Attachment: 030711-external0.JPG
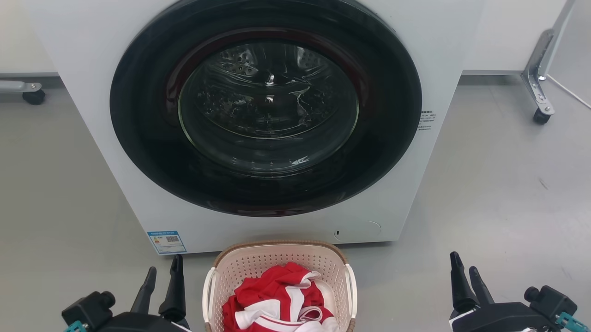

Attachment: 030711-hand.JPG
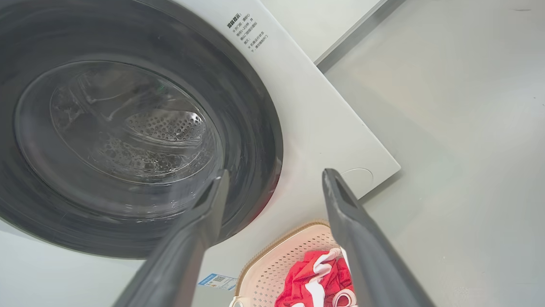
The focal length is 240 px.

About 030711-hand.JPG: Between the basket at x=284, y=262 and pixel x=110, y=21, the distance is 0.509 m.
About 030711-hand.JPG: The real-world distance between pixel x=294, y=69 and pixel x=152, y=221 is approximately 0.389 m.
